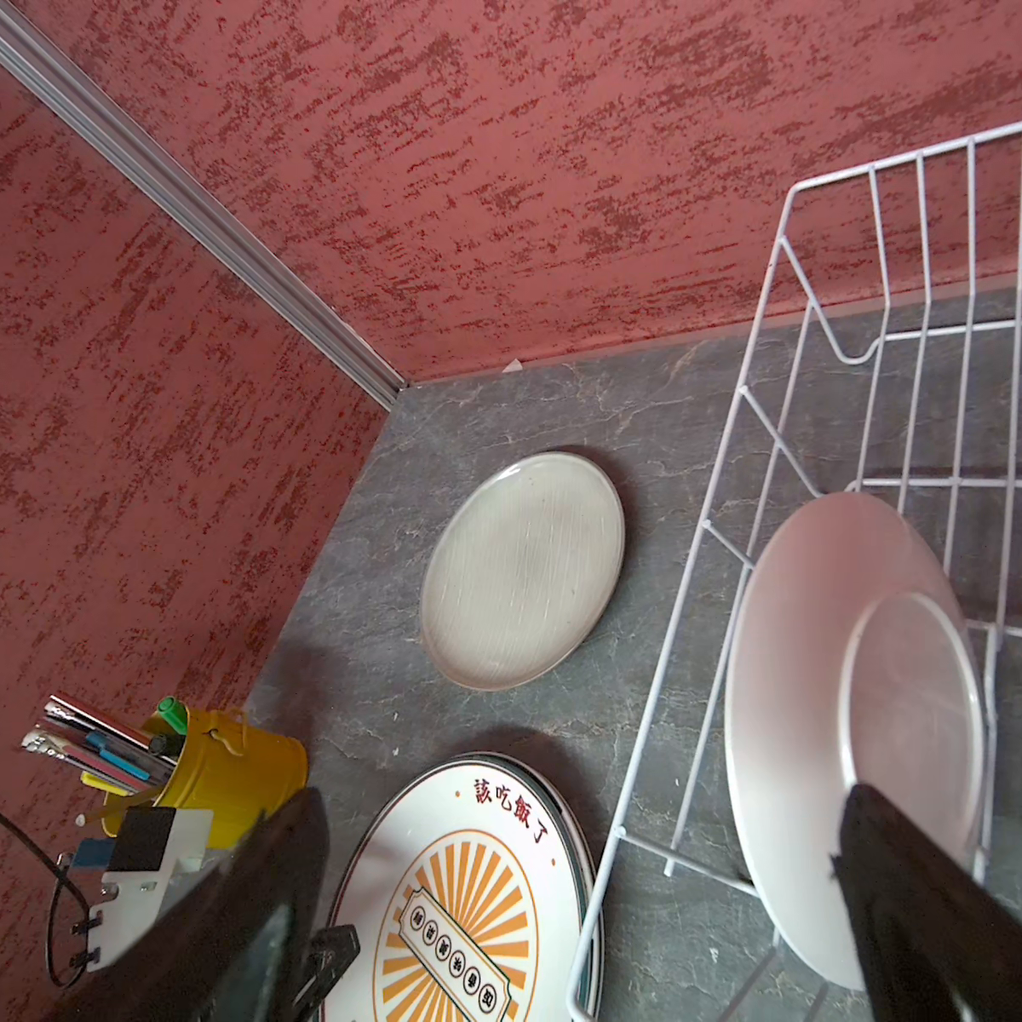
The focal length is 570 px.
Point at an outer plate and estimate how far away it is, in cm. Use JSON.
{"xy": [530, 548], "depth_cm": 50.4}
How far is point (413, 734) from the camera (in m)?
0.48
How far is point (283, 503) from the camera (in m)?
0.71
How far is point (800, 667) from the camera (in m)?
0.20
